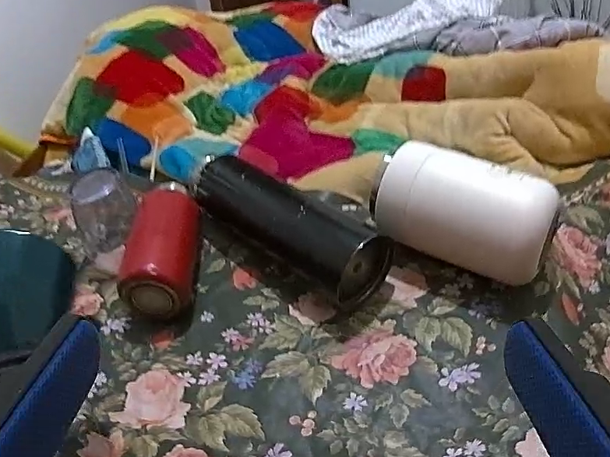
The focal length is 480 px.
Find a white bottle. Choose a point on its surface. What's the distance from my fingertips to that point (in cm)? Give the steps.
Where the fingertips would meet: at (300, 320), depth ≈ 12.9 cm
White bottle: at (488, 218), depth ≈ 30.9 cm
Ahead = object depth − fingertip depth = 30.9 − 12.9 = 18.0 cm
Right of the fingertips ≈ 12.9 cm
Down from the fingertips ≈ -1.5 cm
Straight-line distance = √(ahead² + right² + down²) = √(18.0² + 12.9² + (-1.5)²) = 22.2 cm
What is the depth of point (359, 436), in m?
0.266
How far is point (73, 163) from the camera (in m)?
0.742
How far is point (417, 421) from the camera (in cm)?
26.7
